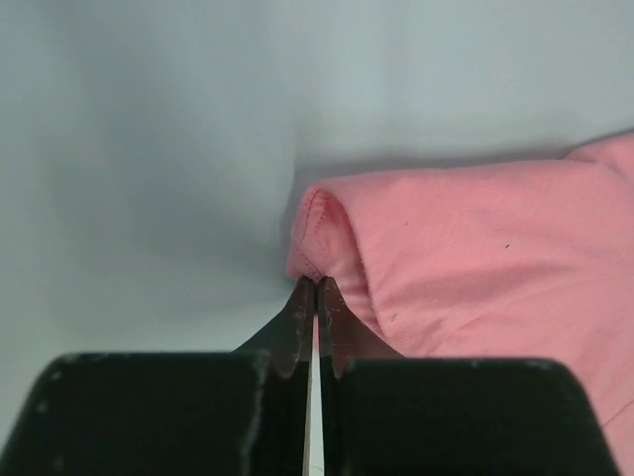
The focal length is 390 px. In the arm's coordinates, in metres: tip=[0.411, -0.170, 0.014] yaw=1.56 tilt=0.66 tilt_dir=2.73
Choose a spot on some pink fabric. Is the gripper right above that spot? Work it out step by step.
Pink fabric: at (502, 258)
Where the gripper would land: (313, 284)
Gap right in the image ≈ 0.082 m
Gap up in the image ≈ 0.005 m
Image right, in the arm's axes = (cos(yaw), sin(yaw)) = (cos(1.56), sin(1.56)) = (0.011, 1.000)
Image up, in the arm's axes = (-sin(yaw), cos(yaw)) = (-1.000, 0.011)
Move = gap right * image right + gap up * image up = 0.082 * (0.011, 1.000) + 0.005 * (-1.000, 0.011) = (-0.004, 0.082) m
Target = tip + move = (0.411, -0.170) + (-0.004, 0.082) = (0.407, -0.088) m
Length of the move = sqrt((-0.004)^2 + 0.082^2) = 0.082 m
Lined up (within 0.02 m)? 0.082 >= 0.02, so no
